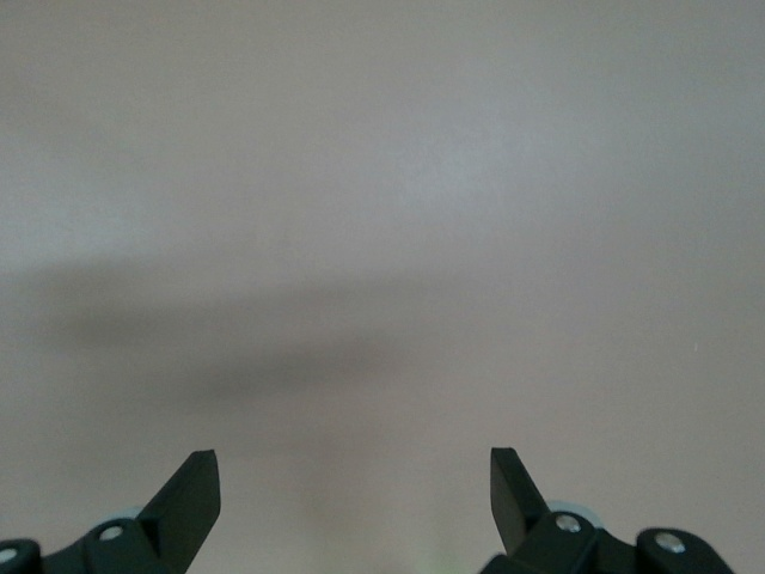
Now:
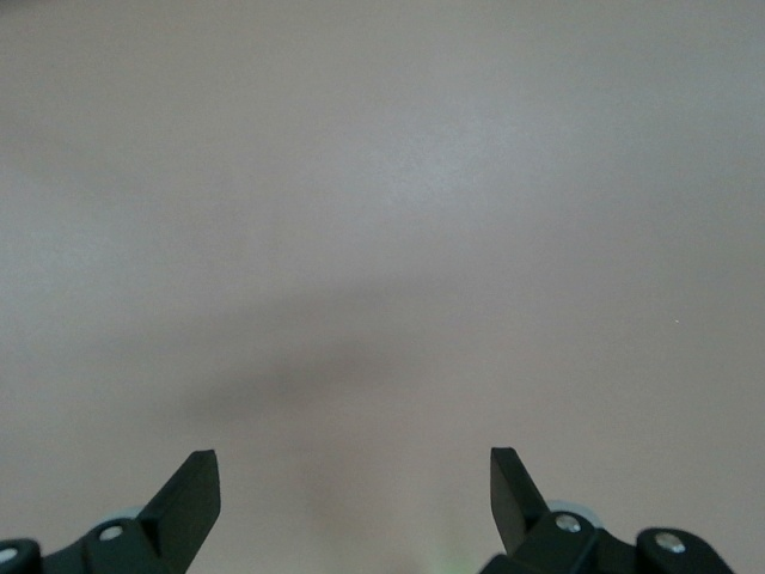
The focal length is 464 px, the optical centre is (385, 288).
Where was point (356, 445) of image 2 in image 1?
[354, 447]
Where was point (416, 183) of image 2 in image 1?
[433, 185]
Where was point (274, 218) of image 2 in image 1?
[286, 211]
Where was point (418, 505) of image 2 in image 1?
[413, 512]
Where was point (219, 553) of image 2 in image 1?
[209, 543]
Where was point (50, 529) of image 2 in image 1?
[47, 504]
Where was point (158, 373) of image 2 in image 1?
[160, 359]
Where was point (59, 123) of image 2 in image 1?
[78, 103]
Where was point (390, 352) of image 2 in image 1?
[394, 355]
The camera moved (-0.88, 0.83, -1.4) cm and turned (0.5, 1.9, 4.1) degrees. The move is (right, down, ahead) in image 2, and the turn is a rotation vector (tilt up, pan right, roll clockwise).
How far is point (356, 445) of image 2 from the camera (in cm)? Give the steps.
Match in image 1: (354, 447)
Lens distortion: small
Corrected for the turn = (354, 447) rotated by (-0.5, -1.9, -4.1) degrees = (350, 454)
Shift in y = 454 - 445 = 9 px, too small to triangulate
Estimated depth: about 67.6 cm
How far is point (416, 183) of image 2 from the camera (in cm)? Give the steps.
Match in image 1: (433, 185)
Lens distortion: small
Corrected for the turn = (433, 185) rotated by (-0.5, -1.9, -4.1) degrees = (410, 187)
Shift in x = 410 - 416 = -6 px, too small to triangulate
Estimated depth: about 61.8 cm
